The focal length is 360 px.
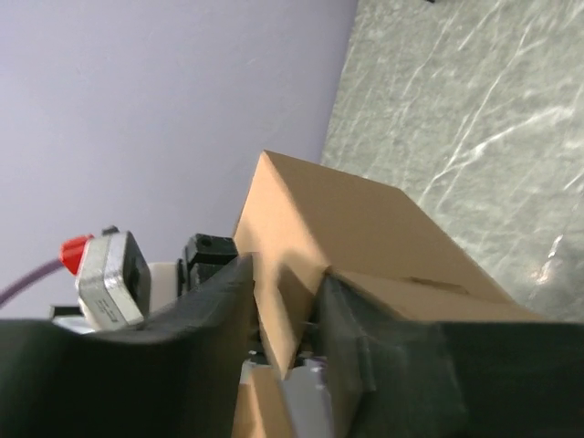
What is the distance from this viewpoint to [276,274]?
0.156m

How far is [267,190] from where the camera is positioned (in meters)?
0.181

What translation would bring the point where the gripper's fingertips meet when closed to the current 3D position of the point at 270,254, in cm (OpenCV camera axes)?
(-0.8, -0.1, 1.6)

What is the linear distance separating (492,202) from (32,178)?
719 millimetres

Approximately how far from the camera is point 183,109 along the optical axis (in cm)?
66.9

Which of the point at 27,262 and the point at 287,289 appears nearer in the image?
the point at 287,289

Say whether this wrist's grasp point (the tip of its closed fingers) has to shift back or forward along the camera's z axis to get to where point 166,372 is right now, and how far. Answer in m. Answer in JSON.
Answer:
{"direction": "back", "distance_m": 0.097}

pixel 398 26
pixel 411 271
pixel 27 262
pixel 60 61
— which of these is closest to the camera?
pixel 411 271

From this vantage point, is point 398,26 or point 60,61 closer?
point 398,26

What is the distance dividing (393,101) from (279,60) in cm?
27.4

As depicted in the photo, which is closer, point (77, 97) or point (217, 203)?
point (77, 97)

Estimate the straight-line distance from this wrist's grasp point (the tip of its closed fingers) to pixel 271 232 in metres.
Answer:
0.024

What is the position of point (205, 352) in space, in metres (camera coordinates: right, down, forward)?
(-0.018, 0.026, 0.068)

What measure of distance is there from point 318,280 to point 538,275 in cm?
26.7

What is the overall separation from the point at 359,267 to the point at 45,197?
709mm

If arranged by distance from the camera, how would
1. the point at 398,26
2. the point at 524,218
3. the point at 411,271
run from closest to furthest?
the point at 411,271
the point at 524,218
the point at 398,26

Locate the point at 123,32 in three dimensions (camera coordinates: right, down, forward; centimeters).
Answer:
(-29.6, -31.2, 60.0)

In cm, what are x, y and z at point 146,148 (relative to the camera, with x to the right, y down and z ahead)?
(-28.6, -12.9, 67.2)

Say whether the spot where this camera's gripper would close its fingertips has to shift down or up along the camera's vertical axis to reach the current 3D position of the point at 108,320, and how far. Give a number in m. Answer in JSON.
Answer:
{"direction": "down", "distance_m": 0.037}

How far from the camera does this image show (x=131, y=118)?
0.647 metres

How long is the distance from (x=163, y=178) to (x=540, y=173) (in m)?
0.615

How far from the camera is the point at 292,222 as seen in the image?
0.493 feet

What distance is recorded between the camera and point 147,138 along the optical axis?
26.22 inches

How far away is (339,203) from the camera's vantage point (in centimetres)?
17.5

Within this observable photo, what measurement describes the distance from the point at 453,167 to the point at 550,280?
15.8cm

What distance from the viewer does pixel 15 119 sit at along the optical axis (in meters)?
0.589

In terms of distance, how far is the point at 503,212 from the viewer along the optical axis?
0.340 metres
